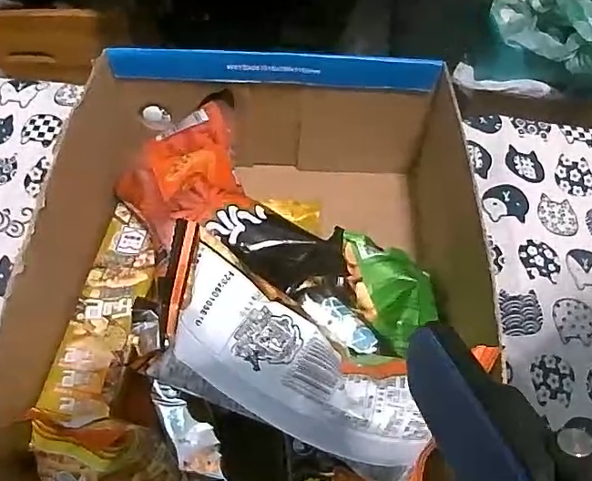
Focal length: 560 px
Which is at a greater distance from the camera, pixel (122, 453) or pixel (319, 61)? pixel (319, 61)
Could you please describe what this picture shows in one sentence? An open cardboard box holding an assortment of colourful packets sits on a black-and-white cat-print cloth, with part of a dark gripper visible at the lower right.
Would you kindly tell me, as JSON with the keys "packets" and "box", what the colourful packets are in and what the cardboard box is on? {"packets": "in the cardboard box", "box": "on the cat-print cloth"}
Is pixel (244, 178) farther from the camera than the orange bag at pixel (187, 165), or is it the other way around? pixel (244, 178)
